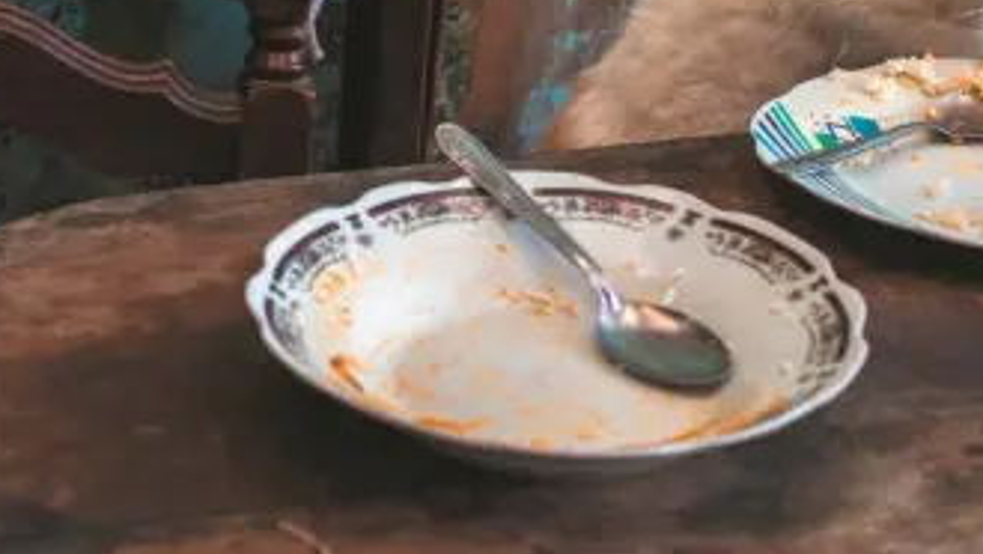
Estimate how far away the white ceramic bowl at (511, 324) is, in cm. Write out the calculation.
Edge pixels: (250, 317), (865, 317)
Real span ≈ 30.4 cm
Span in the image = 865 - 250 = 615 px
Focal length ≈ 2050 px
Depth = focal length · real span / span in the image = 2050 · 30.4 / 615 = 101.3 cm
